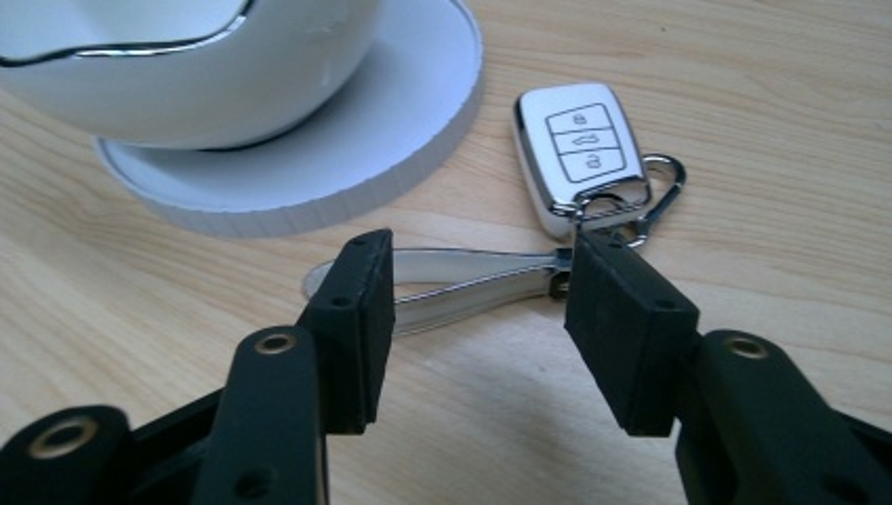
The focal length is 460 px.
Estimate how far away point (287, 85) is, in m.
0.14
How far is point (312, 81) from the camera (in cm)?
14.1
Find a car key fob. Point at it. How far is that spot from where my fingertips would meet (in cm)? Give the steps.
Where the fingertips would meet: at (481, 279), depth ≈ 11.2 cm
Car key fob: at (581, 158), depth ≈ 15.0 cm
Ahead = object depth - fingertip depth = 15.0 - 11.2 = 3.8 cm
Right of the fingertips ≈ 3.6 cm
Down from the fingertips ≈ -3.7 cm
Total distance = sqrt(ahead^2 + right^2 + down^2) = sqrt(3.8^2 + 3.6^2 + (-3.7)^2) = 6.4 cm
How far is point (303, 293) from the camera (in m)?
0.15
